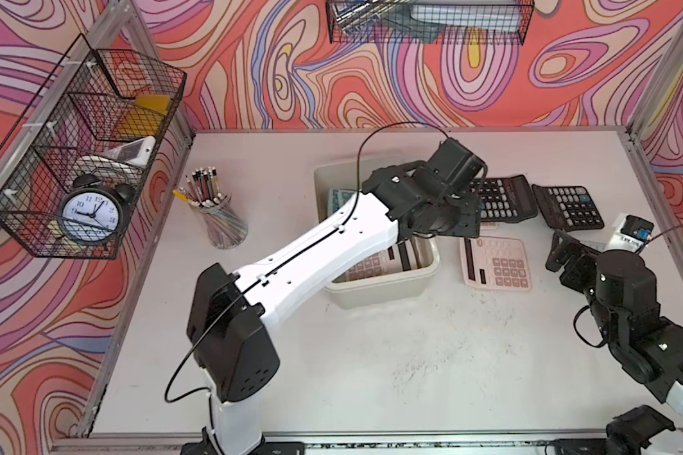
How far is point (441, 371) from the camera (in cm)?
84.9
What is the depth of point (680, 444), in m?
0.62
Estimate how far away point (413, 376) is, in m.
0.84
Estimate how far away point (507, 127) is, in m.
1.26
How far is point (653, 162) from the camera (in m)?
1.21
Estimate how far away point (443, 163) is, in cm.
59.8
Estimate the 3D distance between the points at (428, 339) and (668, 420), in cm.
39.2
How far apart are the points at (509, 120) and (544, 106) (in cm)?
9.5
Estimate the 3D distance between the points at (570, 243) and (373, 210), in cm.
35.2
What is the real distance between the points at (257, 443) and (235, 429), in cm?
7.5
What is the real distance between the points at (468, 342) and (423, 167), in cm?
43.7
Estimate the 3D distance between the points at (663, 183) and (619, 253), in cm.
66.5
